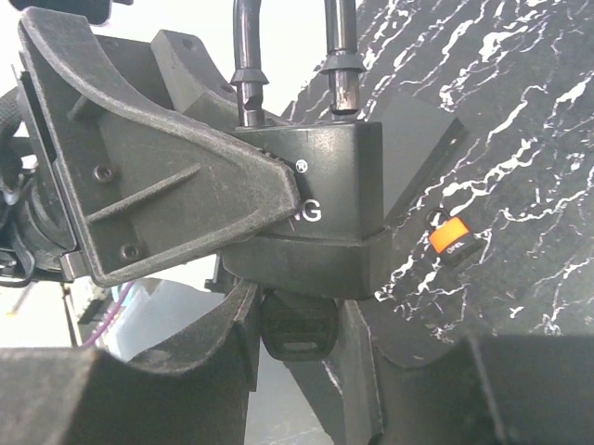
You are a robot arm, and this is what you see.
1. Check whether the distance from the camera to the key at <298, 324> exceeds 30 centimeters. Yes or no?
No.
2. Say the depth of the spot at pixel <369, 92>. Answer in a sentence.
The estimated depth of the spot at pixel <369, 92> from the camera is 61.2 centimeters.
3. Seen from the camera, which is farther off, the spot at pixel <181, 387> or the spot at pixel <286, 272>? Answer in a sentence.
Looking at the spot at pixel <181, 387> and the spot at pixel <286, 272>, the one further back is the spot at pixel <286, 272>.
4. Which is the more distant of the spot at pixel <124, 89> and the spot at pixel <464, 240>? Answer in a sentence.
Of the spot at pixel <124, 89> and the spot at pixel <464, 240>, the camera is farther from the spot at pixel <464, 240>.
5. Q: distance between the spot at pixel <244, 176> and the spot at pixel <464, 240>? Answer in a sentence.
The vector from the spot at pixel <244, 176> to the spot at pixel <464, 240> has a length of 39.2 centimeters.
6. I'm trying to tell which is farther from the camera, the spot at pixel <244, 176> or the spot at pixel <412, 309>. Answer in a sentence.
Between the spot at pixel <244, 176> and the spot at pixel <412, 309>, the greater distance from the camera belongs to the spot at pixel <412, 309>.
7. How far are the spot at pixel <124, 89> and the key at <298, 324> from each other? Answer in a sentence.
The 3D distance between the spot at pixel <124, 89> and the key at <298, 324> comes to 9.8 centimeters.
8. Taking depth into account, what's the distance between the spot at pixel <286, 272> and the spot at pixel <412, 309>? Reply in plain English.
Straight-line distance, the spot at pixel <286, 272> to the spot at pixel <412, 309>: 40.9 centimeters.
